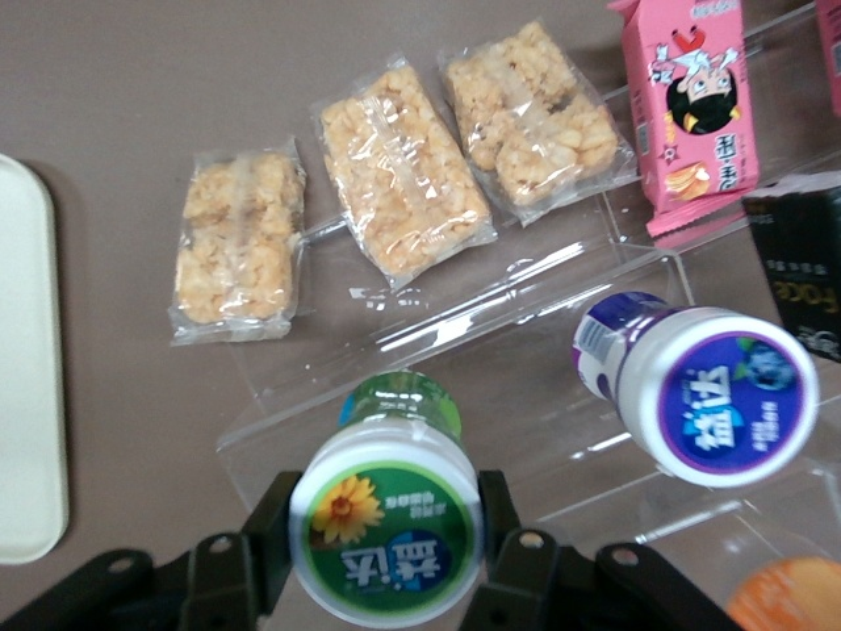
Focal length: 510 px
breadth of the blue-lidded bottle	2 inches.
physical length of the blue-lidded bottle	3 inches.
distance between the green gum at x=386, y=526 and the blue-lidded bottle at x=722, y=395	4 inches.
